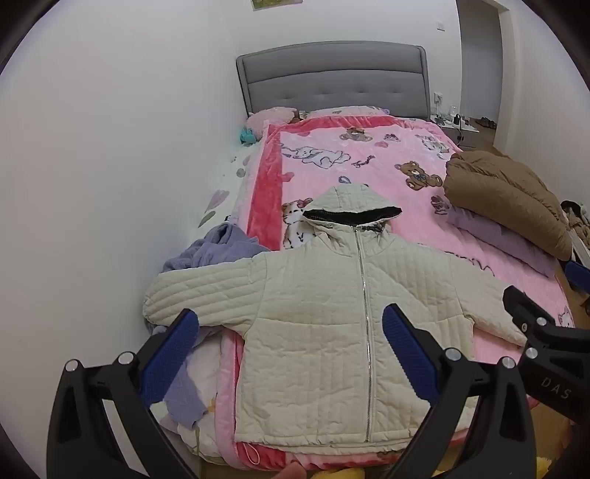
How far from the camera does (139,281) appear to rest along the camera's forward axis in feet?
1.853

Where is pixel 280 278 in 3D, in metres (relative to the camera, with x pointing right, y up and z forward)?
(-0.029, -0.074, 0.549)

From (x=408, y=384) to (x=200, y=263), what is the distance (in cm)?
63.1

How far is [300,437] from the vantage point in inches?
13.41

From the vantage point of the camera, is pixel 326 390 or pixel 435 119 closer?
pixel 326 390

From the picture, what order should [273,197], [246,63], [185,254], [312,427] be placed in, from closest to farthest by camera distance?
[312,427] < [185,254] < [273,197] < [246,63]

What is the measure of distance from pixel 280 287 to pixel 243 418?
321 millimetres

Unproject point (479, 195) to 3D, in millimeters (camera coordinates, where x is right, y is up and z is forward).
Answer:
(570, 161, 505)

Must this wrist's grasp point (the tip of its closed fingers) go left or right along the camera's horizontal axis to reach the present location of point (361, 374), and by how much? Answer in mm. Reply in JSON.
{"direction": "right", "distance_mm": 146}

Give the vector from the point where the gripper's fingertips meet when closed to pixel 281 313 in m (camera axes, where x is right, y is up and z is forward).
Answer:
(-0.023, -0.114, 0.370)

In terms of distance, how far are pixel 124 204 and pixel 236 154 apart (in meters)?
1.010

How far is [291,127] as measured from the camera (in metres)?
1.359

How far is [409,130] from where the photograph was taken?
1.177m

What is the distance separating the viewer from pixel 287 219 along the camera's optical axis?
2.587 ft

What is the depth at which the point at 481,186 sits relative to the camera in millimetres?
495

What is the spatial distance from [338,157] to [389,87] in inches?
41.92

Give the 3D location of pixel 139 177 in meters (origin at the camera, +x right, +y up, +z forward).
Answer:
(-0.475, 0.218, 0.565)

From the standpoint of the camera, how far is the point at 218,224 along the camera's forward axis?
91.7 cm

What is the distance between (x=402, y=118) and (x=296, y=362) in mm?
1816

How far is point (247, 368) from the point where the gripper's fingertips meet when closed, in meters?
0.388

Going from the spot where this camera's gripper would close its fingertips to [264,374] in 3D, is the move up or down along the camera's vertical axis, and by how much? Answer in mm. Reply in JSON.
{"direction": "down", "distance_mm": 234}

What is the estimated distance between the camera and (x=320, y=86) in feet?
4.770

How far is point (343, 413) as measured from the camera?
36.2 centimetres

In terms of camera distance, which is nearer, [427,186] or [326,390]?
[326,390]

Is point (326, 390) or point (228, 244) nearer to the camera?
point (326, 390)

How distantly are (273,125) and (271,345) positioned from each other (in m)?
1.396

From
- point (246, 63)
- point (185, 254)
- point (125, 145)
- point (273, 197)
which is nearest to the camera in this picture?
point (125, 145)
